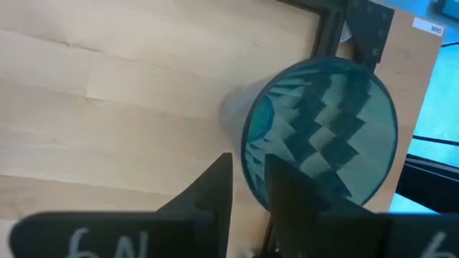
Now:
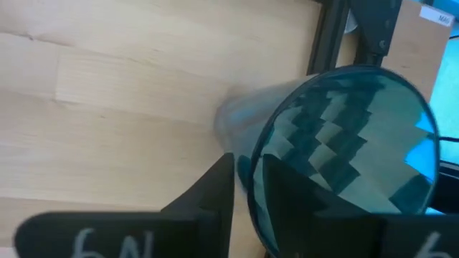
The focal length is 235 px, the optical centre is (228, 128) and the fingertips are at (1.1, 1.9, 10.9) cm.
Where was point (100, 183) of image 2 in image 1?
[120, 170]
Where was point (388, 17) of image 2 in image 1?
[380, 27]
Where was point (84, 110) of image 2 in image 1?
[110, 107]
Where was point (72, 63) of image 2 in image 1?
[101, 66]
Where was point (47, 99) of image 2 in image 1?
[79, 97]
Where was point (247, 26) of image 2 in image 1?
[250, 34]
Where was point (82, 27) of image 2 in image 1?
[110, 35]
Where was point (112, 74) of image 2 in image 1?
[135, 76]
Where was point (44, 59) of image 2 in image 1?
[78, 62]
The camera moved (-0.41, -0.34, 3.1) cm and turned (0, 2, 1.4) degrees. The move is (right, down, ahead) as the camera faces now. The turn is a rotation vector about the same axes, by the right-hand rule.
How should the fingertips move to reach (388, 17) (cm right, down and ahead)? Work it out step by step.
Same point in image 1: (380, 27)
Lens distortion: small
Without the rotation = (380, 27) rotated by (0, -2, -1.4) degrees = (366, 26)
Shift in x = 366 - 388 = -22 px
Pixels from centre = 366 - 228 = 138 px
Depth = (focal length · move right - pixels from centre · move ahead) / shift = (235 · (-0.41) - 138 · 3.1) / (-22) = (-96.35 - 427.8) / (-22) = -524.15 / (-22) = 23.8 cm
Right of the camera ≈ 16.4 cm
Down from the camera ≈ -11.4 cm
From the fingertips = (right, down, depth) - fingertips = (16.4, -11.4, 23.8) - (1.1, 1.9, 10.9) = (15.3, -13.3, 12.9) cm
Between the fingers? no
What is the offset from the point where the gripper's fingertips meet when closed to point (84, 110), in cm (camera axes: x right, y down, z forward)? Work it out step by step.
Same point in image 1: (110, 107)
Lens distortion: small
Without the rotation = (110, 107) rotated by (0, -2, -1.4) degrees = (99, 110)
Shift in x = 99 - 84 = 15 px
Pixels from centre = 99 - 228 = -129 px
Depth = (focal length · move right - pixels from centre · move ahead) / shift = (235 · (-0.41) - (-129) · 3.1) / 15 = (-96.35 - (-399.9)) / 15 = 303.55 / 15 = 20.2 cm
Right of the camera ≈ -12.5 cm
Down from the camera ≈ -1.6 cm
From the fingertips = (right, down, depth) - fingertips = (-12.5, -1.6, 20.2) - (1.1, 1.9, 10.9) = (-13.6, -3.5, 9.3) cm
Between the fingers? no
